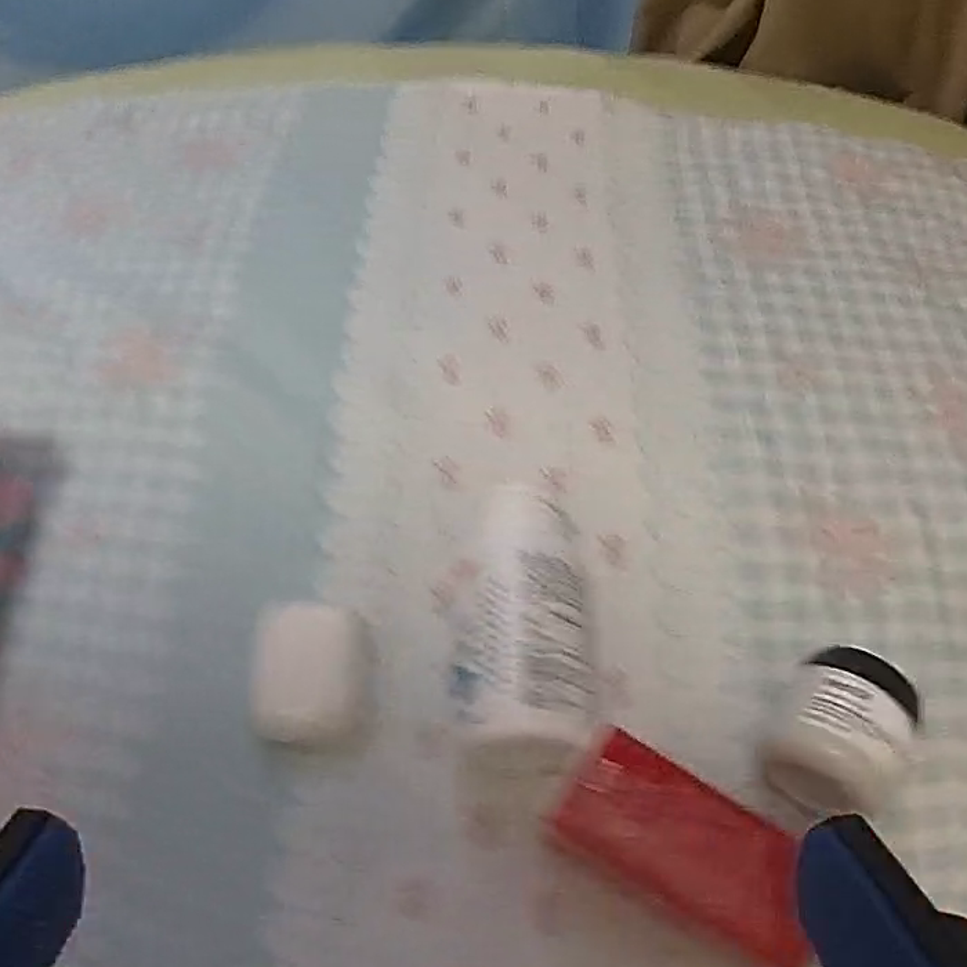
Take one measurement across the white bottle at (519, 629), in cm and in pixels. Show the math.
Real span ≈ 4.6 cm
Opposite edges: (460, 632), (590, 626)
Span in the image = √((590 − 460)² + (632 − 626)²) = 130 px
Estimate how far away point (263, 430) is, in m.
0.39
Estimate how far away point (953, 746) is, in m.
0.29
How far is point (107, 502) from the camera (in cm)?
37.6
